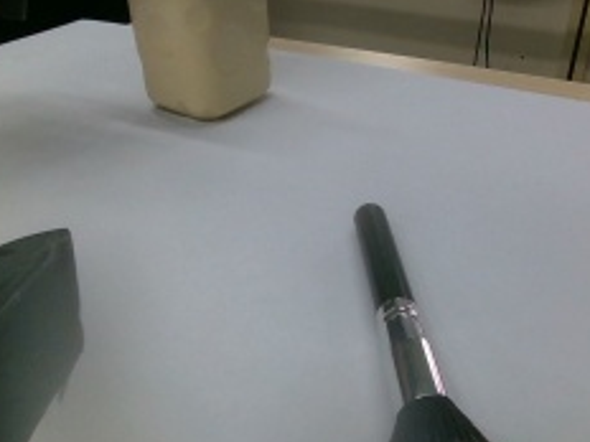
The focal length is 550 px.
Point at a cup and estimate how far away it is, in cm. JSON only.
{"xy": [197, 1], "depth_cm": 36.2}
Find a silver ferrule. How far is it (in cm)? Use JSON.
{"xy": [410, 349], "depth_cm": 19.7}
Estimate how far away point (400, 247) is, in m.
0.276
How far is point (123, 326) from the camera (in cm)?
23.8
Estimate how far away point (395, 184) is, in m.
0.328
